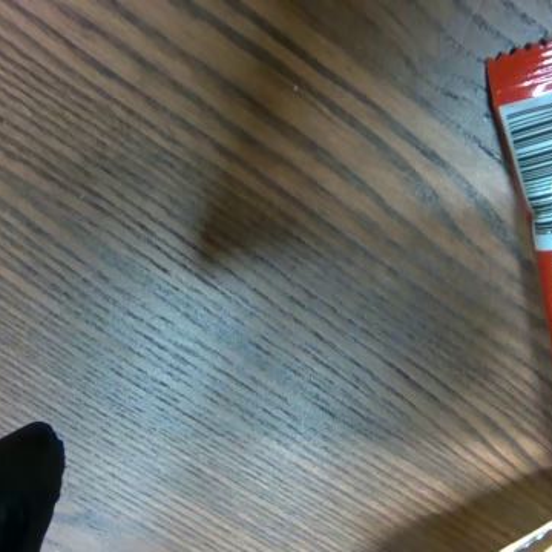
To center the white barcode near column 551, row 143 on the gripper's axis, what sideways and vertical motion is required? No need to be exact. right by 5 cm, then up by 5 cm
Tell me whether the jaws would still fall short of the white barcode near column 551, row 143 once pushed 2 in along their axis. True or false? false
